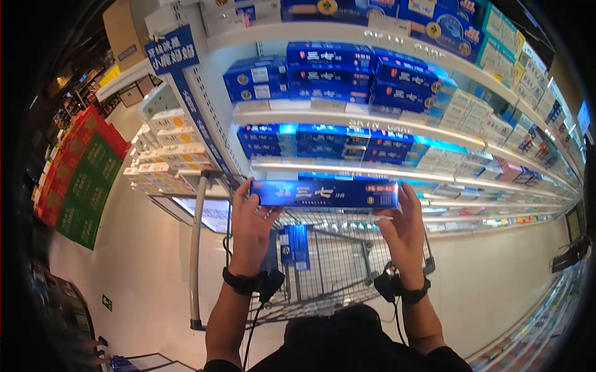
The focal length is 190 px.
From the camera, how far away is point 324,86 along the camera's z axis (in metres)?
0.47

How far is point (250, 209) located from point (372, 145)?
0.47m

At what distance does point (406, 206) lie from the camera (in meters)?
0.27

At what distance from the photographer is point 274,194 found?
0.29m

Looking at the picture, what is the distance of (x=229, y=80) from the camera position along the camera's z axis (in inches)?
17.57

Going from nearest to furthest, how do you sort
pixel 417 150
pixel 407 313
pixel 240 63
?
pixel 407 313 < pixel 240 63 < pixel 417 150

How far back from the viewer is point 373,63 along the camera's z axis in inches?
15.52

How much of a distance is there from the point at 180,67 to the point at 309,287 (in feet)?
3.20

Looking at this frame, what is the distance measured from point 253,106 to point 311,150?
9.87 inches

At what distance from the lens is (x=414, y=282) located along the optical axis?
0.808 feet

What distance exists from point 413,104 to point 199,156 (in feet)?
2.19

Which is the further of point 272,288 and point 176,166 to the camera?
point 176,166

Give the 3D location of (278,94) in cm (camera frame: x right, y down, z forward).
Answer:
(-8.4, -28.6, 50.0)

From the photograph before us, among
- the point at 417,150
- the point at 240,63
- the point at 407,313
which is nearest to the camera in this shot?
the point at 407,313

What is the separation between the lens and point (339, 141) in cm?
58.3

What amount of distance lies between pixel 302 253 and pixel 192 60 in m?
0.84

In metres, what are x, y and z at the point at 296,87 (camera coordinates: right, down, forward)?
(-0.031, -0.294, 0.474)

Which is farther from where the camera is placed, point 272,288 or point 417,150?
point 417,150

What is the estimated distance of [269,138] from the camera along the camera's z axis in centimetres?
60.3

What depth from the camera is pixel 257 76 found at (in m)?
0.45

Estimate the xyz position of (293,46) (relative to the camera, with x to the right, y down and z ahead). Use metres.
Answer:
(-0.034, -0.378, 0.387)

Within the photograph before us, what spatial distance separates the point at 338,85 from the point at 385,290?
50.7cm

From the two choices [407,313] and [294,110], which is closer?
[407,313]
